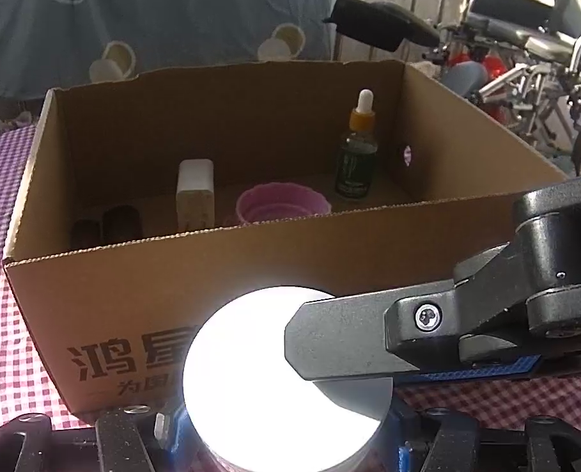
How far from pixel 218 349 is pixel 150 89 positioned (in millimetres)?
273

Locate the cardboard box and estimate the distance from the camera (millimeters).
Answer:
(350, 263), 211 millimeters

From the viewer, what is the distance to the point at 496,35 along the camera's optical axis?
3.904ft

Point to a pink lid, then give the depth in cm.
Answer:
[279, 203], 36.4 cm

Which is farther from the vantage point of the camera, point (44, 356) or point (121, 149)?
point (121, 149)

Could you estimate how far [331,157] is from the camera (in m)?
0.42

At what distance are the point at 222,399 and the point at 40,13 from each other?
1481mm

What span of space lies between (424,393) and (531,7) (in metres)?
1.55

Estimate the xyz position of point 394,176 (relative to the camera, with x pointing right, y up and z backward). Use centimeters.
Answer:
(9.5, 5.5, -43.4)

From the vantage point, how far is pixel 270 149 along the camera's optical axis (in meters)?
0.39

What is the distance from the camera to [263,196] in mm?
358

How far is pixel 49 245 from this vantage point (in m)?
0.23

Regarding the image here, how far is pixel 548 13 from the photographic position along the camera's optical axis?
4.429ft

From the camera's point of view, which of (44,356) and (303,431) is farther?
(44,356)

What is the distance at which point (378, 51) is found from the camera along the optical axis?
1.65m

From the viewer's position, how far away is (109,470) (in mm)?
74

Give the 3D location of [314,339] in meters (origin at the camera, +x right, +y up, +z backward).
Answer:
(0.005, -0.021, -0.097)

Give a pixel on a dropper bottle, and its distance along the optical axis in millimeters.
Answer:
(355, 154), 375 millimeters

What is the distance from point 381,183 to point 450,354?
0.36 metres

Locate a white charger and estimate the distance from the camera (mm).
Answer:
(194,192), 317 mm

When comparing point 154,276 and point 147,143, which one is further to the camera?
point 147,143
